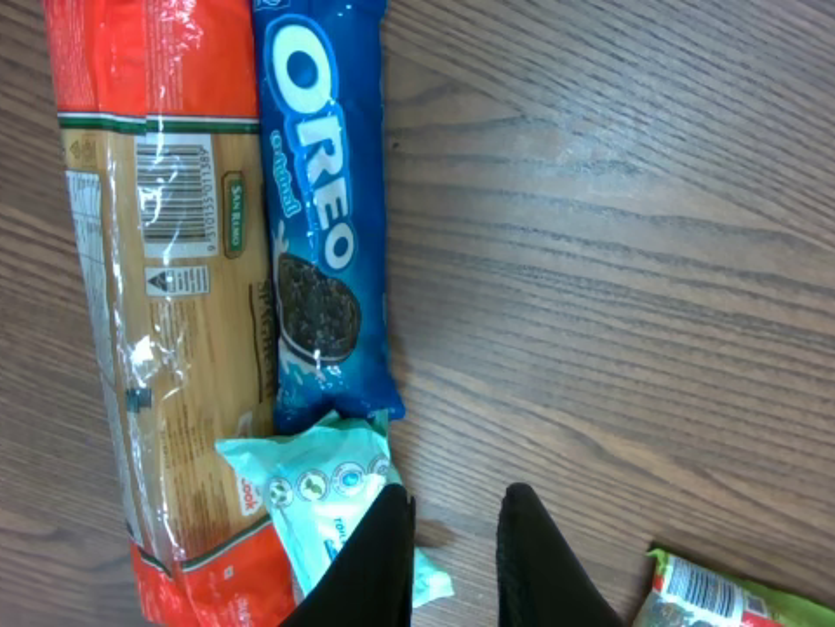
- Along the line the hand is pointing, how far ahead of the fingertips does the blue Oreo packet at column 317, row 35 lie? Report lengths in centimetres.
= 14.6
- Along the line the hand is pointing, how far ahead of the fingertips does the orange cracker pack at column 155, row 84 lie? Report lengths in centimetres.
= 13.3
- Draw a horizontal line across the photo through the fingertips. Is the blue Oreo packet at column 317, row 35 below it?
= no
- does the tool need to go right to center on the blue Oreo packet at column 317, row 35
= no
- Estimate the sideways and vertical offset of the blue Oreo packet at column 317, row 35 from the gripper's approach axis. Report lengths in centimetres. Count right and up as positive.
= -4.5, 7.3
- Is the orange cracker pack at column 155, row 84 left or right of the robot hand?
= left
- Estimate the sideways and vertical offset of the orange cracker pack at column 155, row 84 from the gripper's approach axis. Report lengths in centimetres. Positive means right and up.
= -9.9, 5.9
